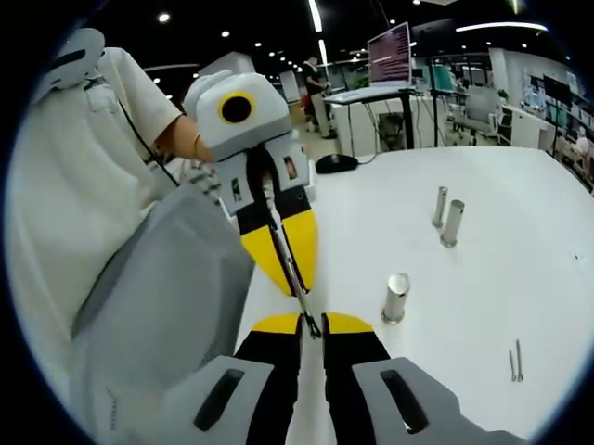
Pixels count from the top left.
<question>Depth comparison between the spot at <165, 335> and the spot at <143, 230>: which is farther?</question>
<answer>the spot at <143, 230></answer>
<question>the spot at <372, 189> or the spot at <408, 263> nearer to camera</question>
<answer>the spot at <408, 263></answer>
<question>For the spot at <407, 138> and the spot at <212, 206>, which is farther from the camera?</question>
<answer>the spot at <407, 138></answer>
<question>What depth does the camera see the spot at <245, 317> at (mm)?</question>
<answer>219 mm</answer>
